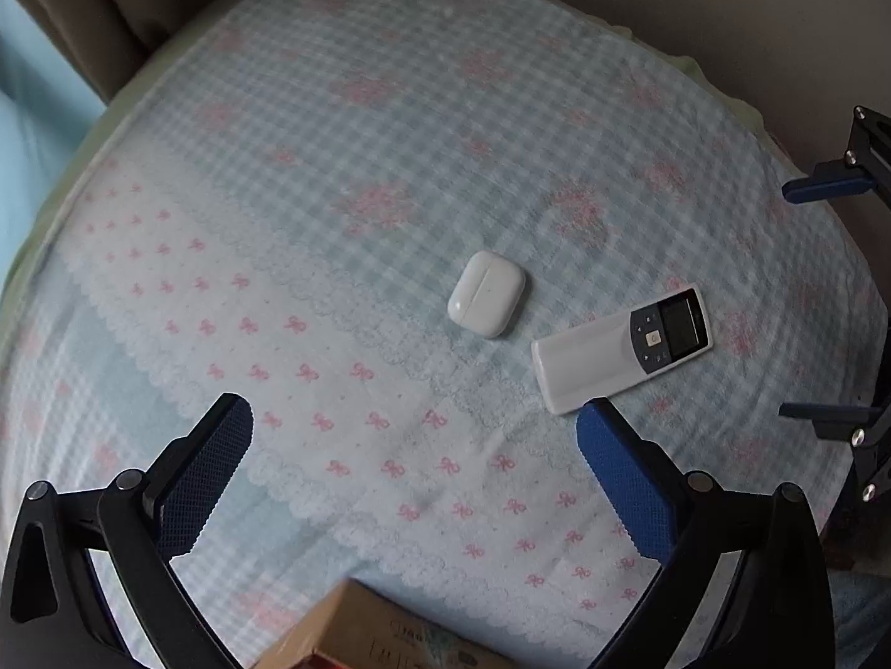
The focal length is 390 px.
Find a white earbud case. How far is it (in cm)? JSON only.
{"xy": [487, 294], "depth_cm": 26.4}
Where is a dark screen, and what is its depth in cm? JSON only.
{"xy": [682, 325], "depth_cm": 25.1}
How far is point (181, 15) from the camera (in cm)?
38.8
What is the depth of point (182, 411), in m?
0.272
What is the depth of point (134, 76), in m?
0.370
